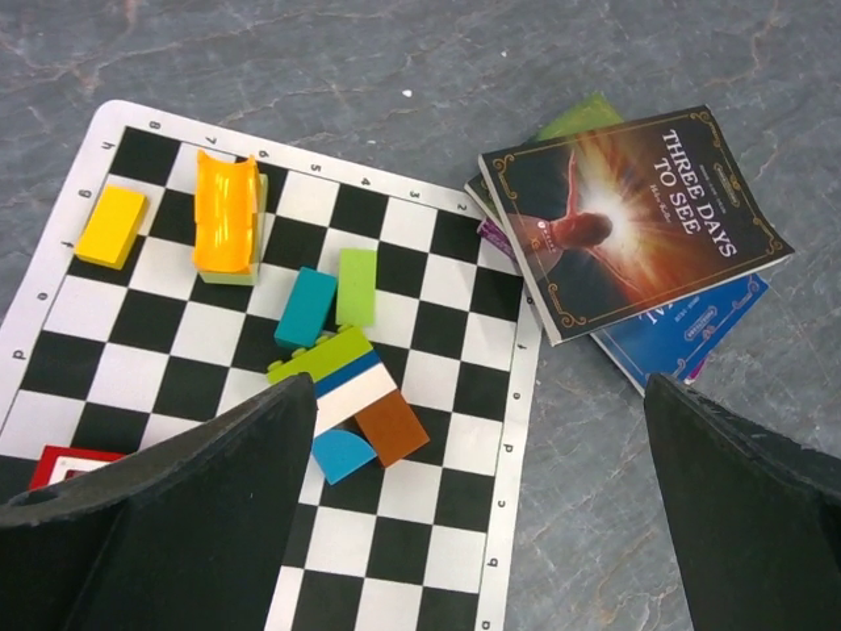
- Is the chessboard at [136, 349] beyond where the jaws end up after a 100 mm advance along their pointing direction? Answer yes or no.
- yes
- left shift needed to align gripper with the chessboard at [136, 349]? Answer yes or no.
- yes
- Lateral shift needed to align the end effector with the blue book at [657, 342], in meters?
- 0.126 m to the right
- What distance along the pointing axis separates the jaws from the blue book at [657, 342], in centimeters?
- 16.5 cm
